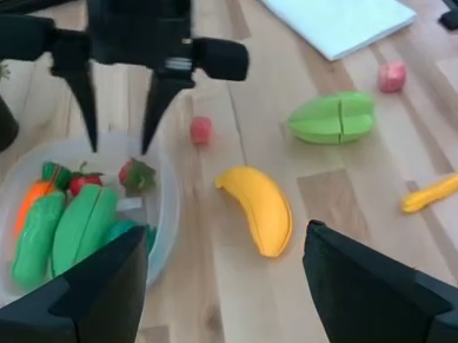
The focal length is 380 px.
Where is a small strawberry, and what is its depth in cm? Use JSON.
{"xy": [138, 172], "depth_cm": 36.1}
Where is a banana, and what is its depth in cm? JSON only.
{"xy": [247, 184], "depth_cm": 33.5}
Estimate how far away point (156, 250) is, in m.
0.30
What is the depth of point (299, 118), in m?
0.36
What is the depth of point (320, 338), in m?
0.28
